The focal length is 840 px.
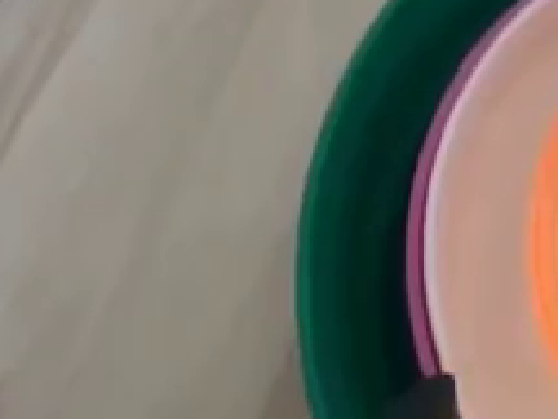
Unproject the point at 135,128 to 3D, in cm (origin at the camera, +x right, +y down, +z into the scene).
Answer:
(-3.7, -2.1, 24.4)

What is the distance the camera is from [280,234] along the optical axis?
0.225 meters

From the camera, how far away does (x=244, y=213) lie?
0.229m

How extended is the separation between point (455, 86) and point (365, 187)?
0.031 metres

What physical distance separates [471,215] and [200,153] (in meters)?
0.087

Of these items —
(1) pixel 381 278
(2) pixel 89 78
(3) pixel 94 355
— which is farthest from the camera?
(2) pixel 89 78

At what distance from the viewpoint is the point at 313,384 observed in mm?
168

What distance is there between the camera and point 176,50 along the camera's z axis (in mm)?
253

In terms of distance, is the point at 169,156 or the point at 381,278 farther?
the point at 169,156

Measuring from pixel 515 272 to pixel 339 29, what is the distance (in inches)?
4.13

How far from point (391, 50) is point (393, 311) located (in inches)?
2.38

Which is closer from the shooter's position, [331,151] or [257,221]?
[331,151]

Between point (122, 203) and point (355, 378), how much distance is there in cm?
9.0

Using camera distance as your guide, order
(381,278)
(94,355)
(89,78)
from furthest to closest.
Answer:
1. (89,78)
2. (94,355)
3. (381,278)

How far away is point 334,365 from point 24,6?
0.494ft

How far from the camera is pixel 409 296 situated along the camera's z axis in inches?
6.82

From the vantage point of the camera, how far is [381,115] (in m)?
0.195

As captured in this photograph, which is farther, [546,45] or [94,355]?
[94,355]

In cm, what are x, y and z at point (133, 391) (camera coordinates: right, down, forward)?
(-3.4, 4.4, 21.4)

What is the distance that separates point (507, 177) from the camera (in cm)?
18.0

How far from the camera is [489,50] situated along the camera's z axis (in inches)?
7.51

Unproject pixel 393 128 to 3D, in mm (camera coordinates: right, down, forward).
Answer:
(26, -19, 195)

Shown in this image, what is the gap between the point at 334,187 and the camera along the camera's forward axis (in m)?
0.188
